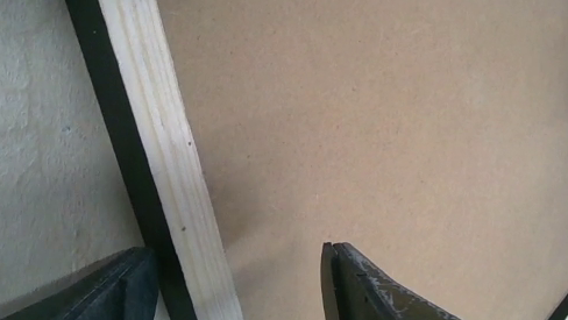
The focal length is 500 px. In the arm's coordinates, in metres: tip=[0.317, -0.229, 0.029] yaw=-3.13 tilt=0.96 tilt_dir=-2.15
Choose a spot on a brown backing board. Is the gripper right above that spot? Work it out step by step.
Brown backing board: at (369, 7)
Spot straight below the gripper: (228, 250)
Offset right in the picture: about 0.077 m
Offset up in the picture: about 0.087 m
Picture right, in the arm's axes = (cos(yaw), sin(yaw)) = (cos(-3.13), sin(-3.13)) = (-1.000, -0.012)
Picture up, in the arm's axes = (-sin(yaw), cos(yaw)) = (0.012, -1.000)
Move = offset right * picture right + offset up * picture up = 0.077 * (-1.000, -0.012) + 0.087 * (0.012, -1.000) = (-0.076, -0.088) m
Target = tip + move = (0.317, -0.229) + (-0.076, -0.088) = (0.241, -0.317) m
Length of the move = sqrt((-0.076)^2 + (-0.088)^2) = 0.116 m
Lined up (within 0.02 m)? 0.116 >= 0.02, so no
